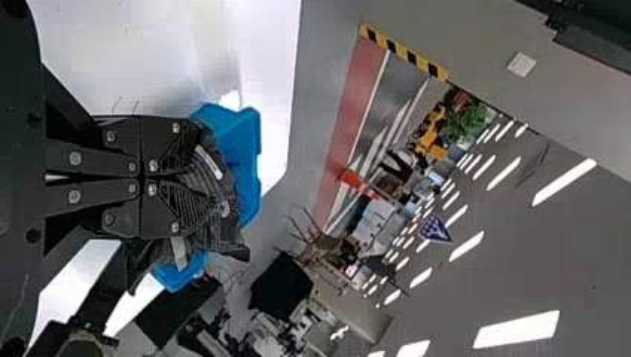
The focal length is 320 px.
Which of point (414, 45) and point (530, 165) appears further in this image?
point (530, 165)

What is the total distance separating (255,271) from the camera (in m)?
4.476

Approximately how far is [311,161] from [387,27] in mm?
1758

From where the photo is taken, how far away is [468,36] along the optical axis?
210.5 centimetres

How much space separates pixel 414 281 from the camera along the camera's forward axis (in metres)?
6.863

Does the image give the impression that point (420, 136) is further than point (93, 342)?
Yes

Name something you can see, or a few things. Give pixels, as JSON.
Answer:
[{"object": "crumpled packet", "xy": [223, 229]}]

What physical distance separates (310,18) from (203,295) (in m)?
2.047

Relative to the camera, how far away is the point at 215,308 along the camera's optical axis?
2628mm

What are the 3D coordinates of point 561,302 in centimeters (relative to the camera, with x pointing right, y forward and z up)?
(215.7, 279.8, -110.4)

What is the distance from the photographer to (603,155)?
205.2 centimetres

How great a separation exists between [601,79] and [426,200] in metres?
7.692

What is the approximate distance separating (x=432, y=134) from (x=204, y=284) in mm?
8681

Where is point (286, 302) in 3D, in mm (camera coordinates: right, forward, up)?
(-429, 4682, -1831)

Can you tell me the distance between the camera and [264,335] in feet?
19.432

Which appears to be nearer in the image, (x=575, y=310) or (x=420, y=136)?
(x=575, y=310)

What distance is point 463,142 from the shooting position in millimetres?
9726

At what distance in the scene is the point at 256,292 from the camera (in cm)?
464.8
